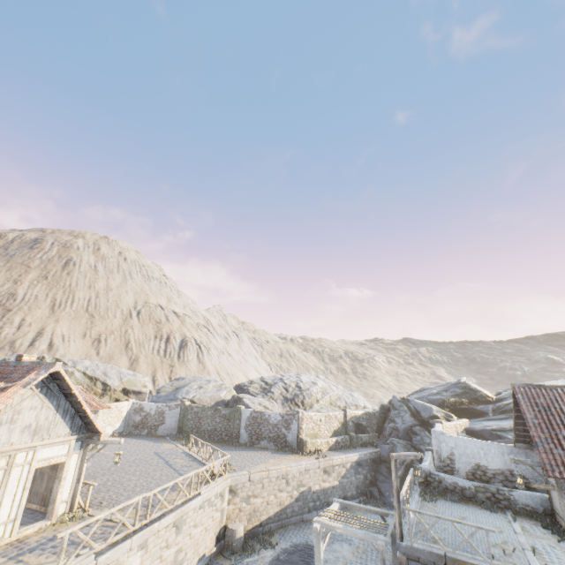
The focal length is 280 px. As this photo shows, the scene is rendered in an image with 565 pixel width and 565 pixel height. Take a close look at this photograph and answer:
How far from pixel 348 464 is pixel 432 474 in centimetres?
805

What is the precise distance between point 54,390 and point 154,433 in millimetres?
20473

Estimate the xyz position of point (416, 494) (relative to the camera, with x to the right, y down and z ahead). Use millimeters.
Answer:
(7416, 11773, 15664)

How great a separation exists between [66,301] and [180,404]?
45684mm

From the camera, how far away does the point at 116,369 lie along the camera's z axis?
33.5 m

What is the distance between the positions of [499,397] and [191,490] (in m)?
31.8

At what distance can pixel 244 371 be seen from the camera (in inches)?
2776

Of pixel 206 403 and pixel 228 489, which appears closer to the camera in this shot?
pixel 228 489

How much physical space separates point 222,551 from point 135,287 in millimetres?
74475

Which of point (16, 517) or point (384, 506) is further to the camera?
point (384, 506)

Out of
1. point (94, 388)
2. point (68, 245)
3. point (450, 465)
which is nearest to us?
point (450, 465)

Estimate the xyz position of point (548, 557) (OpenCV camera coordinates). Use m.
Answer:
(9.78, 10.10, 10.38)

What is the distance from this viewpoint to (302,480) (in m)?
20.1

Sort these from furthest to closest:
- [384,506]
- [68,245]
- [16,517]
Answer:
[68,245]
[384,506]
[16,517]

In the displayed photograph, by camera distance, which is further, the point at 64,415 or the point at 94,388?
the point at 94,388

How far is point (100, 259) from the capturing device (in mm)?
78500

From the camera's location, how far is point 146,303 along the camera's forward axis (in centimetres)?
7306

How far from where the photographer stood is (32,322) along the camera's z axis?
49781mm

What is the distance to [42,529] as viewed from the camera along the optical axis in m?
10.6

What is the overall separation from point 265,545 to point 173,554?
6.04 meters

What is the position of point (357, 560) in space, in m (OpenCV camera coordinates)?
(4.04, 15.04, 15.30)

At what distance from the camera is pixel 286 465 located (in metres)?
19.7

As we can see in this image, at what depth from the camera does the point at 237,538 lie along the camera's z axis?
51.2 ft
